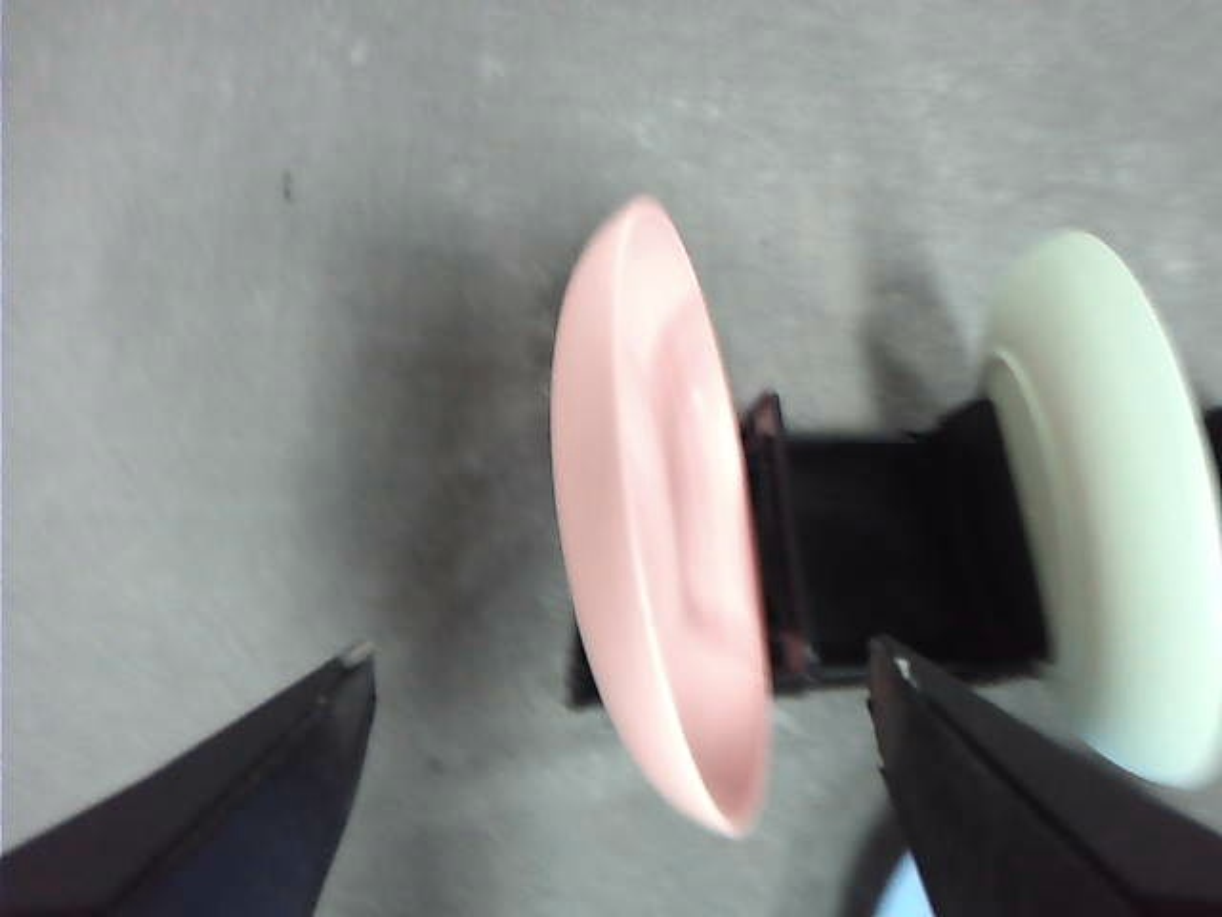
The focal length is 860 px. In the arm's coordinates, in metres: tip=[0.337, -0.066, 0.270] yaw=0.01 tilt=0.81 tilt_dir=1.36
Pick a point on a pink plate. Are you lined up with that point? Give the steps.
Pink plate: at (690, 501)
Where the gripper would land if it went straight down: (493, 785)
Gap right in the picture ≈ 0.070 m
Gap up in the picture ≈ 0.105 m
Picture right, in the arm's axes = (cos(yaw), sin(yaw)) = (cos(0.01), sin(0.01)) = (1.000, 0.010)
Picture up, in the arm's axes = (-sin(yaw), cos(yaw)) = (-0.010, 1.000)
Move = gap right × picture right + gap up × picture up = 0.070 × (1.000, 0.010) + 0.105 × (-0.010, 1.000) = (0.069, 0.106) m
Goal = tip + move = (0.337, -0.066) + (0.069, 0.106) = (0.406, 0.040) m
Distance to move = √(0.069² + 0.106²) = 0.126 m
Lined up (within 0.02 m)? 0.126 ≥ 0.02, so no
